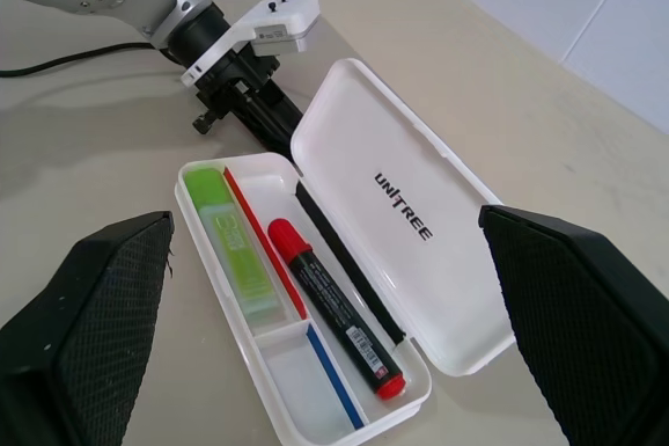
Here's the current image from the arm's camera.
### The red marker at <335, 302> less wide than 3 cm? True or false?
true

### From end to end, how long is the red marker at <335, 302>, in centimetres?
Probably 12.6 cm.

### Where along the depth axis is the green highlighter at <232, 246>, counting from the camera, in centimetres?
Estimated at 28.3 cm.

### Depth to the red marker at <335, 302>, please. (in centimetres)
Its depth is about 27.0 cm.

